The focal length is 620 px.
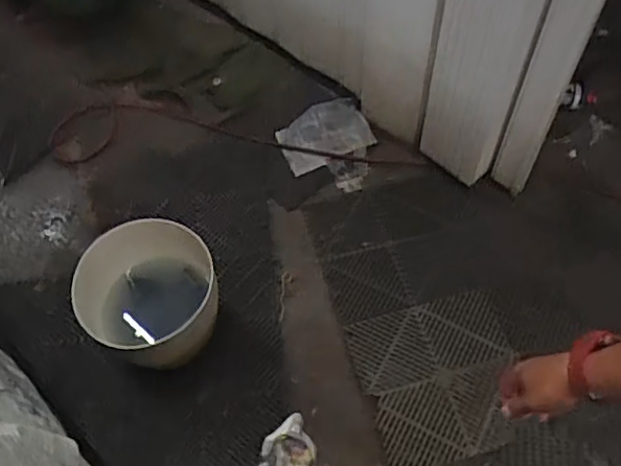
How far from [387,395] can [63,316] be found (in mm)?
880

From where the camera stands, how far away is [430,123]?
1.66m

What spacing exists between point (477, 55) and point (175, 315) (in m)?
0.94

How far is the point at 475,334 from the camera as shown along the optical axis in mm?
1609

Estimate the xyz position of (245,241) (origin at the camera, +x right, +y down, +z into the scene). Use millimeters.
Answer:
(-188, 26, 1783)

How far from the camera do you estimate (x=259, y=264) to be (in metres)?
1.73

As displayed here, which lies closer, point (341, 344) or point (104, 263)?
point (104, 263)

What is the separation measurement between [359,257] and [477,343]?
0.39 m

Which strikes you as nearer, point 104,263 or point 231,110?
point 104,263

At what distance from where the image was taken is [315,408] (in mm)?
1515

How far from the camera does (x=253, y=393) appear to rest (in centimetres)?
155.4

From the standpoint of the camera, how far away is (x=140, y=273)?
152.4cm

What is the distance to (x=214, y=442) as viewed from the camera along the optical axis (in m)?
1.54

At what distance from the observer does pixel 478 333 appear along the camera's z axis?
1.61 m

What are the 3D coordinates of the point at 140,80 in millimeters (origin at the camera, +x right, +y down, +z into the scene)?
(-540, -484, 1971)

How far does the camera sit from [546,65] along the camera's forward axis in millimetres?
1343

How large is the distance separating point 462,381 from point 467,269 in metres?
0.32

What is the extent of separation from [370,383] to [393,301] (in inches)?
9.64

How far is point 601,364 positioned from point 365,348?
0.97m

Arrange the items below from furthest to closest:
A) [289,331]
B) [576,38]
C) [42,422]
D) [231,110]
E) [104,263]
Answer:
1. [231,110]
2. [289,331]
3. [104,263]
4. [576,38]
5. [42,422]

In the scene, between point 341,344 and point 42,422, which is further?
point 341,344

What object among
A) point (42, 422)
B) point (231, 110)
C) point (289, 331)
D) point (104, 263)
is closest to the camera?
point (42, 422)

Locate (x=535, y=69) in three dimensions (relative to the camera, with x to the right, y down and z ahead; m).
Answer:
(0.502, -0.364, 1.380)
